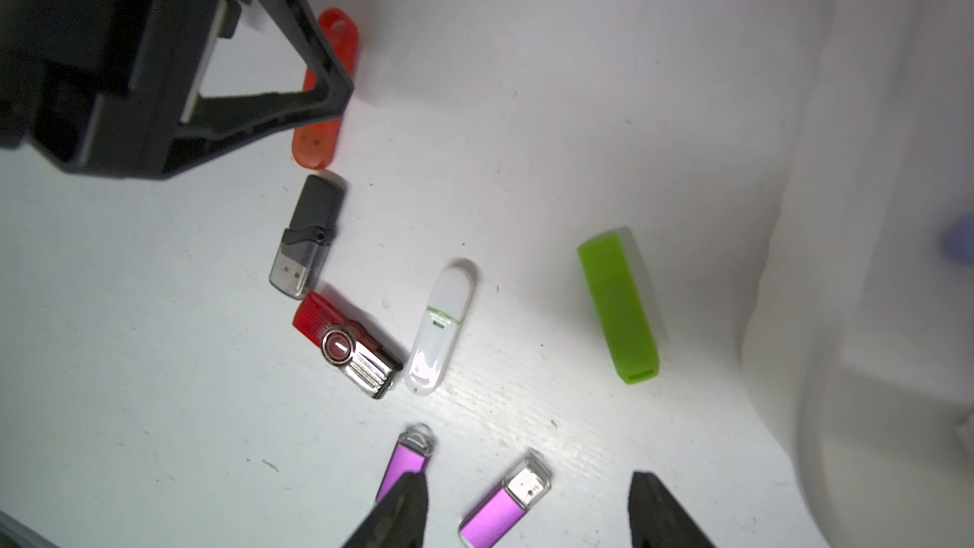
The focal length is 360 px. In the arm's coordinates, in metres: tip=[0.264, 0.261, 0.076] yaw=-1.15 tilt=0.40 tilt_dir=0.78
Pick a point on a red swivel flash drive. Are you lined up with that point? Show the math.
Red swivel flash drive: pixel (342, 339)
Going straight down, the gripper lands at: (541, 390)
Error right in the image ≈ -0.089 m
Error up in the image ≈ 0.021 m
Image right, in the arm's axes = (cos(yaw), sin(yaw)) = (cos(-1.15), sin(-1.15)) = (0.408, -0.913)
Image up, in the arm's axes = (-sin(yaw), cos(yaw)) = (0.913, 0.408)
Move = error right × image right + error up × image up = -0.089 × (0.408, -0.913) + 0.021 × (0.913, 0.408) = (-0.017, 0.090) m
New position = tip + move = (0.264, 0.261) + (-0.017, 0.090) = (0.247, 0.351) m
Length of the move = √((-0.017)² + 0.090²) = 0.092 m
Lined up (within 0.02 m)? 0.092 ≥ 0.02, so no
